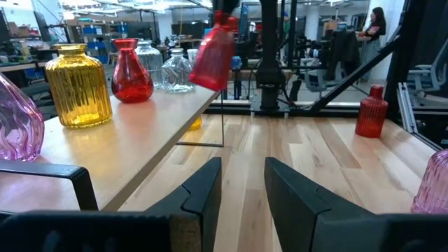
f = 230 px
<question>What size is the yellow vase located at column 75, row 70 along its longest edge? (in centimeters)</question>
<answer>I'd guess 9.5 centimetres.</answer>
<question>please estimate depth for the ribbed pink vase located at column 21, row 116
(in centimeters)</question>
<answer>Roughly 18.9 centimetres from the viewpoint.</answer>
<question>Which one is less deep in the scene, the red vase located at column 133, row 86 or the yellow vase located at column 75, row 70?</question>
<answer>The closer one is the yellow vase.</answer>
